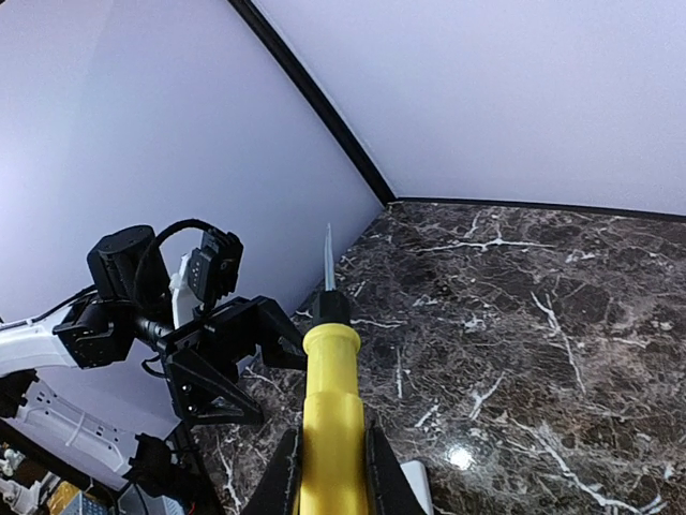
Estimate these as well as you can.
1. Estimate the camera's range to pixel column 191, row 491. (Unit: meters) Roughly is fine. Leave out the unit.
0.51
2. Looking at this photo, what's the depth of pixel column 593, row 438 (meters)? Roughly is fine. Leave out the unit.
0.27
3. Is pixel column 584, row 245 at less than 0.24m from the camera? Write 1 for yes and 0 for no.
0
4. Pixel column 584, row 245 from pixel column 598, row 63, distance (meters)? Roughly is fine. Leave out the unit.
0.25
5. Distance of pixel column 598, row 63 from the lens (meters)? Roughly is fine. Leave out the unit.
0.33
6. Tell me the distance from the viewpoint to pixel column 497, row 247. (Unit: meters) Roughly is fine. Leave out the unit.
0.55
